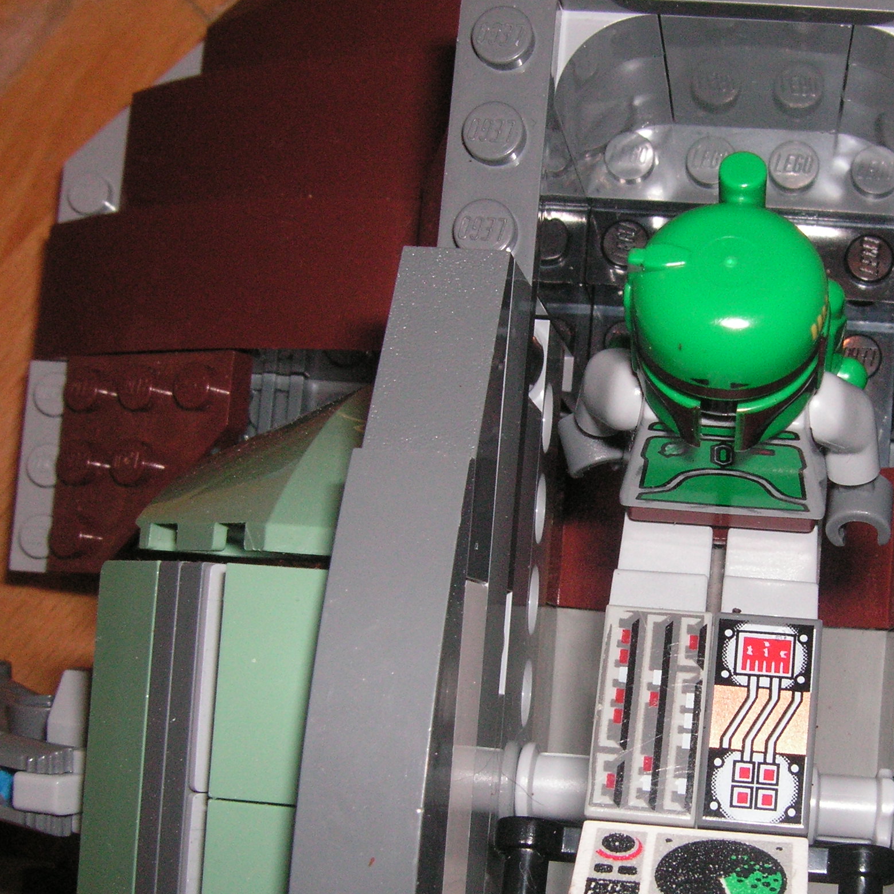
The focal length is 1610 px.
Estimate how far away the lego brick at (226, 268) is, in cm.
17.0
